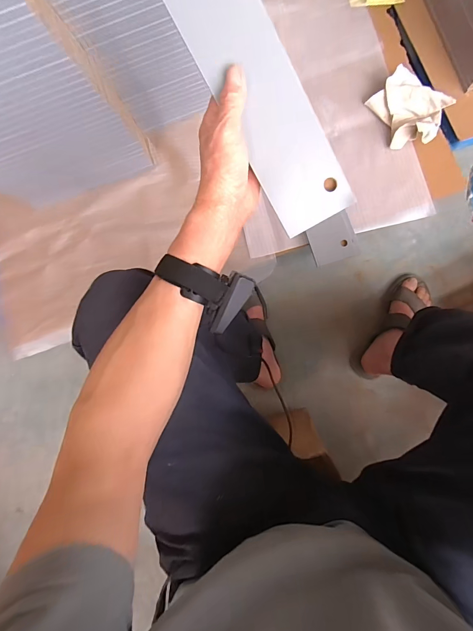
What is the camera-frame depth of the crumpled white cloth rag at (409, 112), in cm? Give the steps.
Edges: (371, 96), (434, 138)
Physical size across the view ~ 15.6 cm
Size in pixels = sqrt((434 - 371)**2 + (138 - 96)**2) = 76 px
Focal length ~ 330 px
Distance = focal length * physical size / size in pixels = 330 * 15.6 / 76 = 67.7 cm
